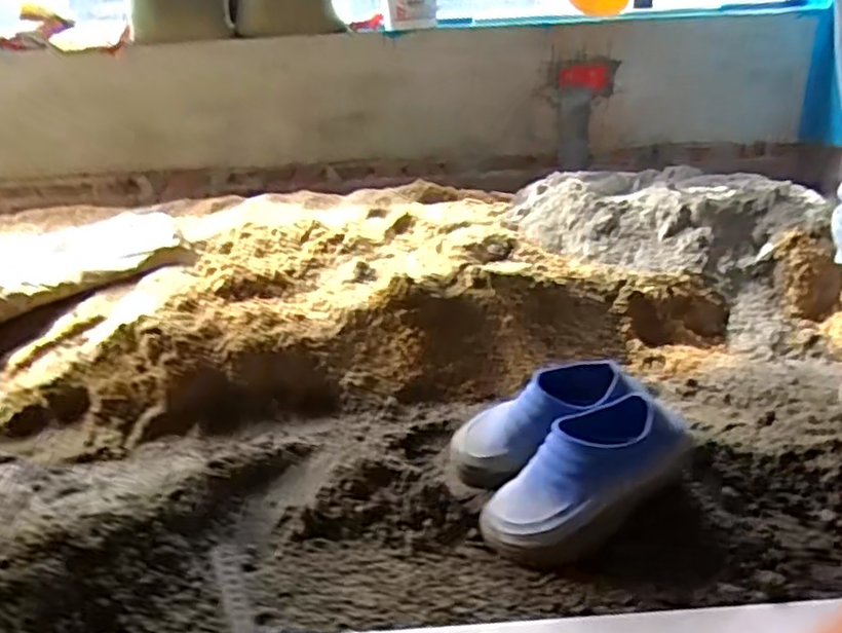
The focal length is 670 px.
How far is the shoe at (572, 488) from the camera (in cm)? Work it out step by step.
Edges: (501, 553), (664, 404)
Physical size across the view ≈ 25.7 cm
Size in the image = √((664 − 501)² + (553 − 404)²) = 221 px
Distance = focal length × physical size ÷ size in the image = 670 × 25.7 ÷ 221 = 77.9 cm
